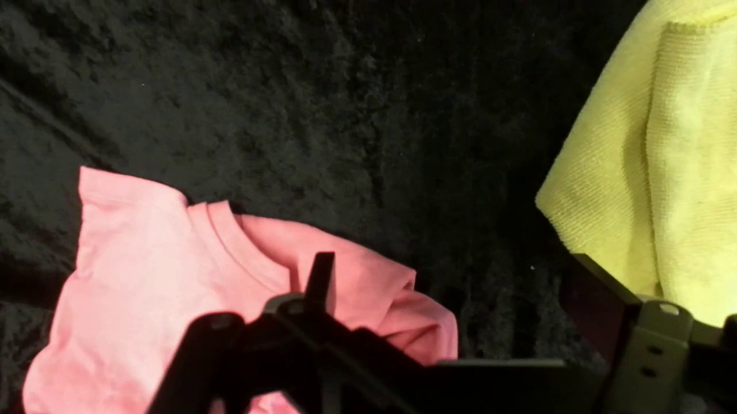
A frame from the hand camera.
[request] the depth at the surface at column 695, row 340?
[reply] about 4.3 in
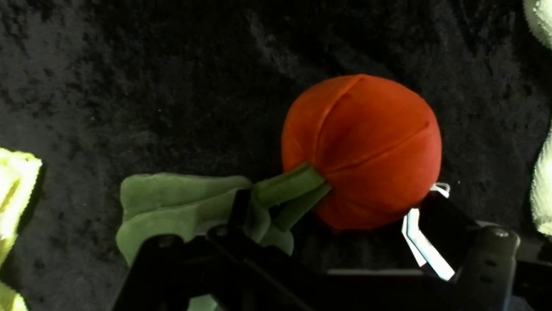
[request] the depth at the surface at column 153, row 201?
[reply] about 6.6 in
